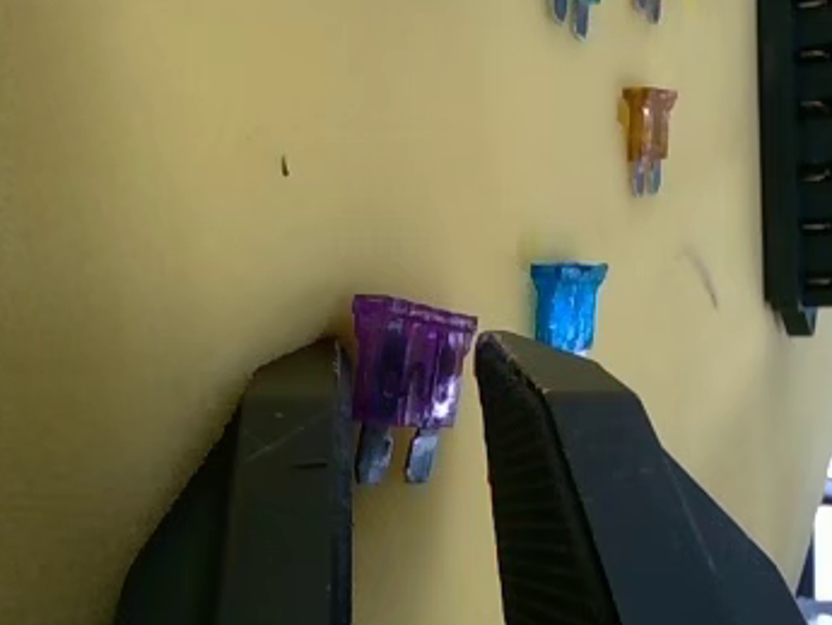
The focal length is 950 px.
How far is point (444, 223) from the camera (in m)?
0.113
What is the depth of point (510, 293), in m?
0.127
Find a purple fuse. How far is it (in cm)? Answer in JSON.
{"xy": [411, 343], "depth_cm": 9.6}
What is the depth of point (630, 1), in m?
0.172
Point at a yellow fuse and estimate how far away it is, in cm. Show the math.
Position in the image: (647, 107)
Opposite edges: (638, 194), (650, 89)
Size in pixels = sqrt((650 - 638)^2 + (194 - 89)^2) = 106 px
True size ≈ 1.9 cm
Depth = focal length * true size / size in pixels = 950 * 1.9 / 106 = 17.0 cm
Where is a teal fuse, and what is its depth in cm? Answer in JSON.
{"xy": [567, 283], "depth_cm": 13.4}
